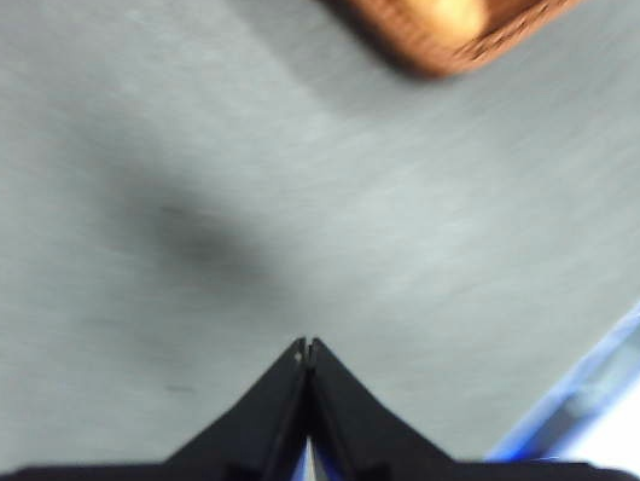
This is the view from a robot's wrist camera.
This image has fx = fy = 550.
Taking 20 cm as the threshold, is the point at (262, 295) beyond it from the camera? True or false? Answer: True.
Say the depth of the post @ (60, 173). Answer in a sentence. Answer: This image doesn't seem to have a post in it.
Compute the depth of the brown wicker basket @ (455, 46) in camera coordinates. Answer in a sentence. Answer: I'd say 42.0 cm.
